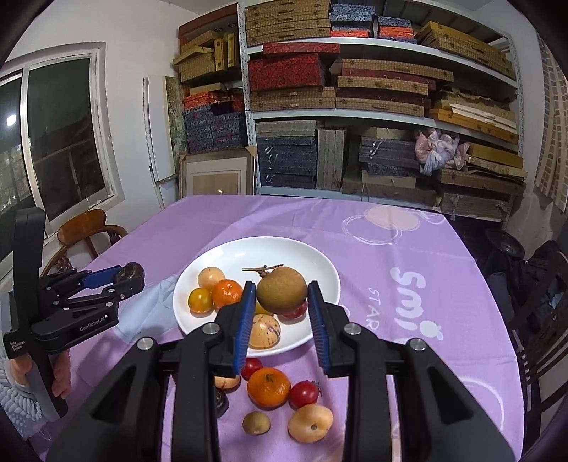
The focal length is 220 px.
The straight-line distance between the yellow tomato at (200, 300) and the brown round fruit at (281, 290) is 8.8 in.
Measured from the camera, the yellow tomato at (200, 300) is 11.5 in away.
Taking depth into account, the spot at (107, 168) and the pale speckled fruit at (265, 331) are 60.2 in apart.
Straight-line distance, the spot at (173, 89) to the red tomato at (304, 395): 76.0 in.
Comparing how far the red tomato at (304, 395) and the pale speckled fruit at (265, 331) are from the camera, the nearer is the red tomato.
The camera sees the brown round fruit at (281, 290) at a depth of 4.5 in.
